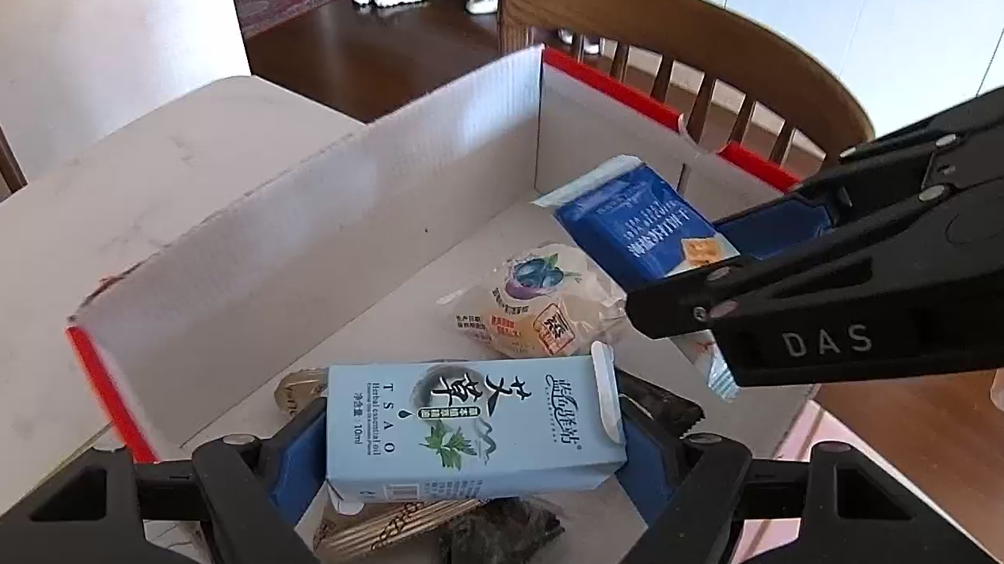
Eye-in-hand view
Q: Depth estimate for the blueberry snack packet, please. (in cm) Round it.
A: 28
Q: What's the depth of the light blue herbal-oil carton in this frame (cm)? Round it.
A: 13
Q: How long would the light blue herbal-oil carton be if I held it up to a ruler (cm)? Round it.
A: 7
Q: How wide does the light blue herbal-oil carton measure (cm)? Round it.
A: 3
